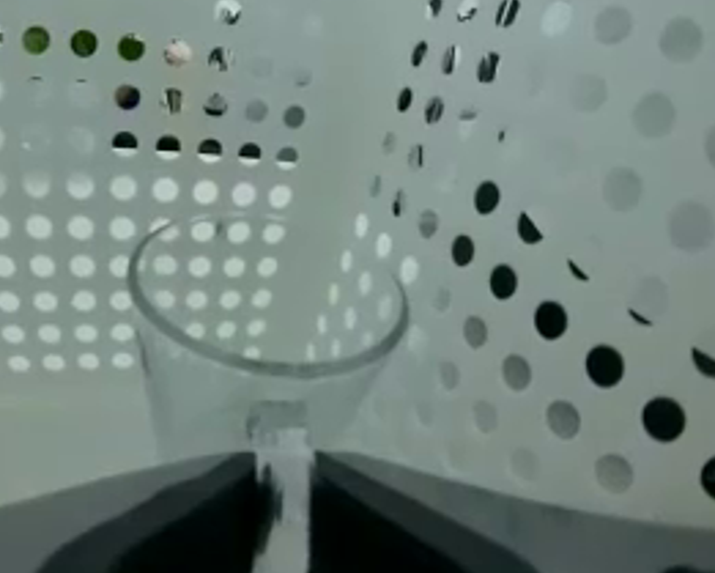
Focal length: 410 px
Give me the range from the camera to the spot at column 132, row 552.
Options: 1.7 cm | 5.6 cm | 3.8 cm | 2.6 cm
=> 5.6 cm
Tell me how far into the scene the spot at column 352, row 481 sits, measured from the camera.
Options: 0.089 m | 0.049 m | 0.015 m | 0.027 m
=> 0.089 m
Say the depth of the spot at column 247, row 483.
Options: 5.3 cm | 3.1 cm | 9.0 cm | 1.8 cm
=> 9.0 cm
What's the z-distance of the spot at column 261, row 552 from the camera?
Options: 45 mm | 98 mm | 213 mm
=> 98 mm
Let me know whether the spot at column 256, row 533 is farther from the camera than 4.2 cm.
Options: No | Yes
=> Yes
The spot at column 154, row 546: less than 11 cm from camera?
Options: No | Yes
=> Yes
